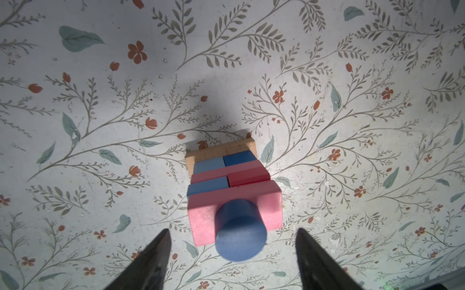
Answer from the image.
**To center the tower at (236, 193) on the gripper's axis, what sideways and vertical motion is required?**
Needs 3 mm right and 12 mm up to point at the tower at (236, 193).

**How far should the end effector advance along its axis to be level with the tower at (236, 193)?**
22 mm in the pointing direction.

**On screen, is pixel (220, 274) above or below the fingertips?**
Pixel (220, 274) appears below the fingertips in the image.

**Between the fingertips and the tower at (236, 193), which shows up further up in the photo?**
In the photo, the tower at (236, 193) appears further up.

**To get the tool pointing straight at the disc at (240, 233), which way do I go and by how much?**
Needs 5 mm right and 6 mm up to point at the disc at (240, 233).

